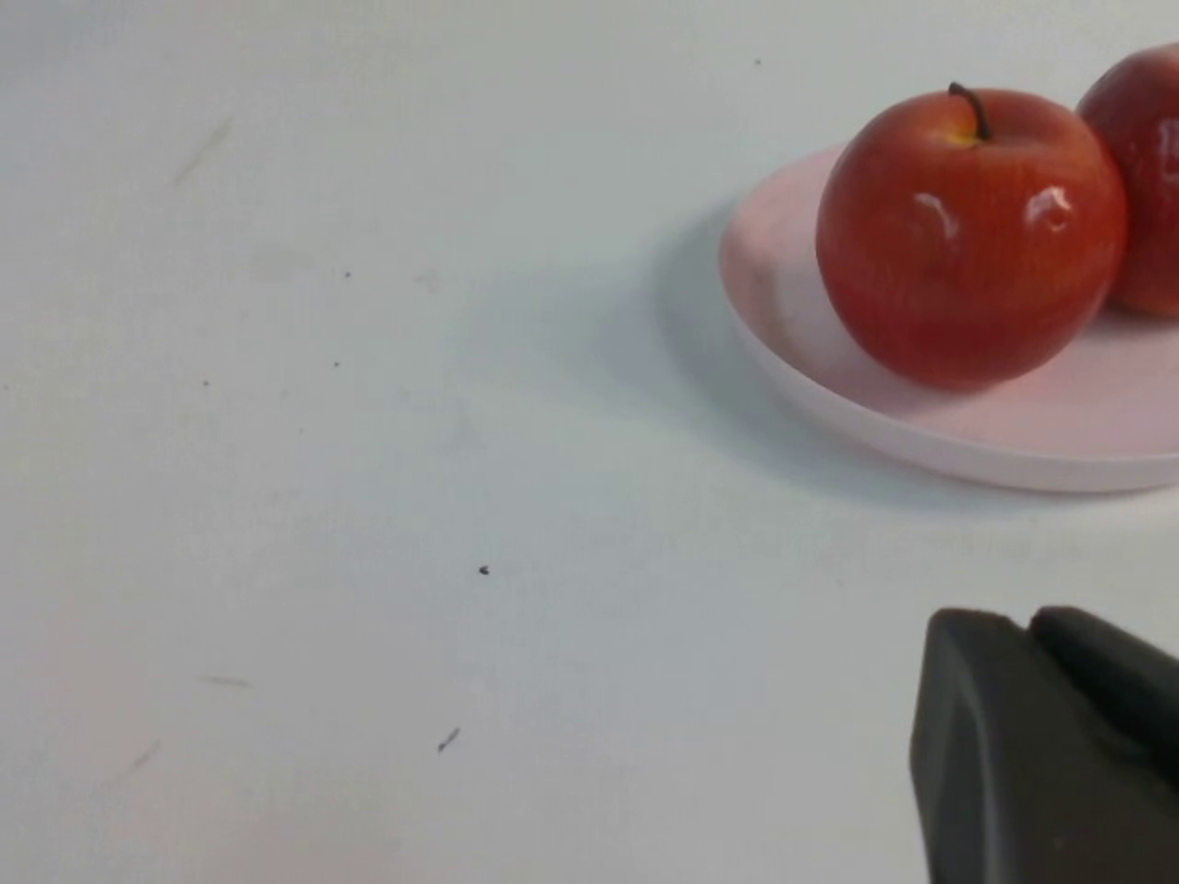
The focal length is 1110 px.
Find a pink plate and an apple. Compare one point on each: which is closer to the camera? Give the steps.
Pink plate: at (1087, 422), depth ~ 31.8 cm
Apple: at (971, 231), depth ~ 28.2 cm
Compare the depths: 28.2 < 31.8
Closer: apple
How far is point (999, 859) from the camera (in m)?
0.07
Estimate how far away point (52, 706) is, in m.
0.26
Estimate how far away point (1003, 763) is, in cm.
8.1
